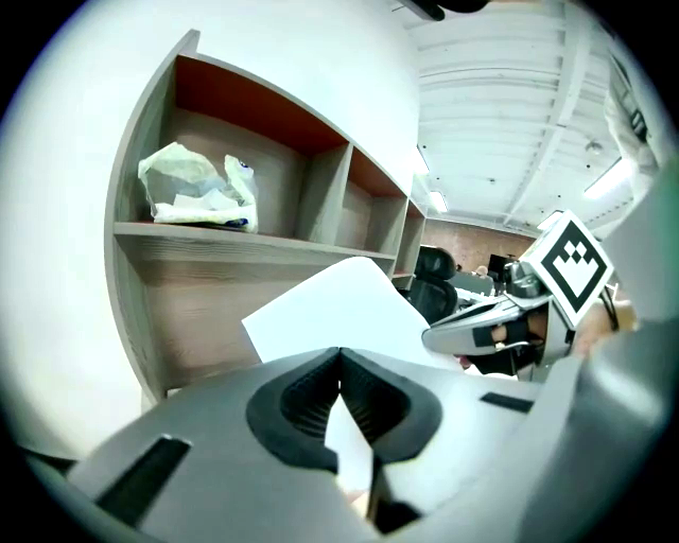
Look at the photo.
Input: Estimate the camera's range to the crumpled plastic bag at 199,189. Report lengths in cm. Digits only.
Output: 14.0
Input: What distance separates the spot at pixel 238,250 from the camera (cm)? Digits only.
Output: 27.7
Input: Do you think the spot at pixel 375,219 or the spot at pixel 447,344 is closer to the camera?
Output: spot at pixel 447,344
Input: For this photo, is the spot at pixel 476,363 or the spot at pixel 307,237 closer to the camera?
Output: spot at pixel 476,363
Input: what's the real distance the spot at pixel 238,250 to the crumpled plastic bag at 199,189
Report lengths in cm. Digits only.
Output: 15.1
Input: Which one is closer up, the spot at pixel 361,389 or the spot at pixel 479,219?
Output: spot at pixel 361,389
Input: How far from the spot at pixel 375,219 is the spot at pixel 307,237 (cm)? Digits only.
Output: 32.9
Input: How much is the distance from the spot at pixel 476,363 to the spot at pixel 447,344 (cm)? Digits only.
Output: 5.3
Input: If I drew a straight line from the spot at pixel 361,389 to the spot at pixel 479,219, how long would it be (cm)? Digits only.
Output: 573.9
